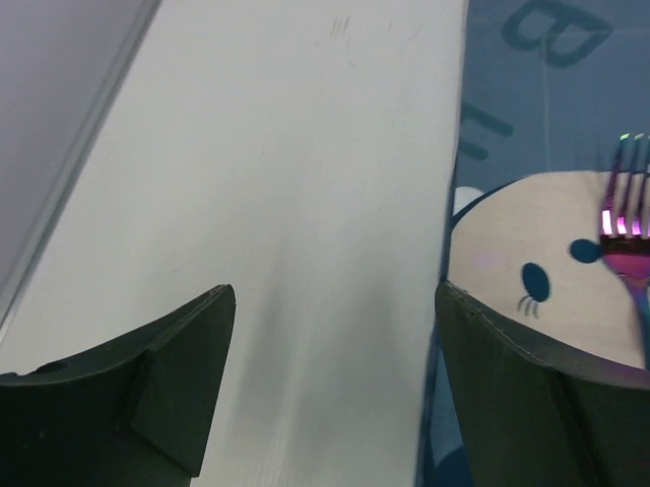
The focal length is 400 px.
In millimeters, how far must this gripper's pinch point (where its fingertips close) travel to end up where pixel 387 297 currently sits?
62

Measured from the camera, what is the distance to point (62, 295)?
0.243m

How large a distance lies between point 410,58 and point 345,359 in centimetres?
19.7

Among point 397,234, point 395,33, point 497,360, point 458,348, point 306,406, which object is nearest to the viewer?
point 497,360

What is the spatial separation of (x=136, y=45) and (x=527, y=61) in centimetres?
29.9

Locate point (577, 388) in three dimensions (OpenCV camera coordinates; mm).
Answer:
(38, 22, 61)

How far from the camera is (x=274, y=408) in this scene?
194 millimetres

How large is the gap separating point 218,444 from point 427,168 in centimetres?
18.3

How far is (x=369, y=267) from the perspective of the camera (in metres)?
0.212

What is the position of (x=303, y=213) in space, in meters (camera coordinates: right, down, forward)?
(-0.016, -0.018, 0.232)

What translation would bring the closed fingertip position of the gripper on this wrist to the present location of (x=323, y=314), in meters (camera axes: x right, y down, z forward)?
(-0.004, 0.017, 0.058)

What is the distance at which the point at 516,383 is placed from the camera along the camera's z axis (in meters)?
0.082

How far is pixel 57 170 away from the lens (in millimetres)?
287

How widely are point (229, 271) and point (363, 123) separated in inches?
4.82

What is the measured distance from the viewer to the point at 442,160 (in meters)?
0.228

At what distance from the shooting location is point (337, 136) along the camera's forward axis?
0.815 feet

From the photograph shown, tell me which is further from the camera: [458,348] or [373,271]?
[373,271]

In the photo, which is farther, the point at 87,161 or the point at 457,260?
the point at 87,161

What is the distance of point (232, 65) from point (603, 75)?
0.243 m

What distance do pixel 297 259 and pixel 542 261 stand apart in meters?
0.126

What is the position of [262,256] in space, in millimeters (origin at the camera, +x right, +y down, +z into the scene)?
(-39, 7, 226)

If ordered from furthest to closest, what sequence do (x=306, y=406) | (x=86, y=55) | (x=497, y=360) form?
(x=86, y=55)
(x=306, y=406)
(x=497, y=360)

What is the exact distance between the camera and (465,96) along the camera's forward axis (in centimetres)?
24.1

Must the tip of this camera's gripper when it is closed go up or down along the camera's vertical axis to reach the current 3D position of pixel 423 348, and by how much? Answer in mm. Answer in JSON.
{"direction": "down", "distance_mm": 31}

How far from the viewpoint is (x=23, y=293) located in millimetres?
249

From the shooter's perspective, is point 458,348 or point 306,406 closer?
point 458,348

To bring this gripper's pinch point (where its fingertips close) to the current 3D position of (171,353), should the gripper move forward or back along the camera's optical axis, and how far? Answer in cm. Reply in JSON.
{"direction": "back", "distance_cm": 5.6}
